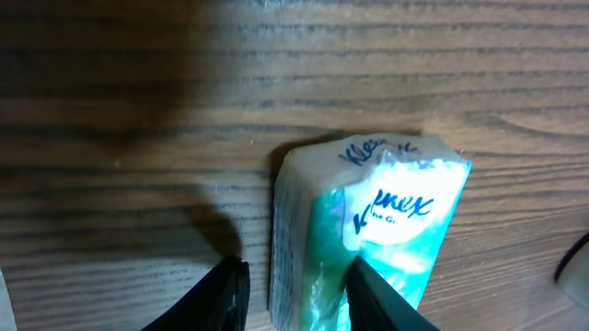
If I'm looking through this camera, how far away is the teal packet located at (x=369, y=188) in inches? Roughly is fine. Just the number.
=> 3
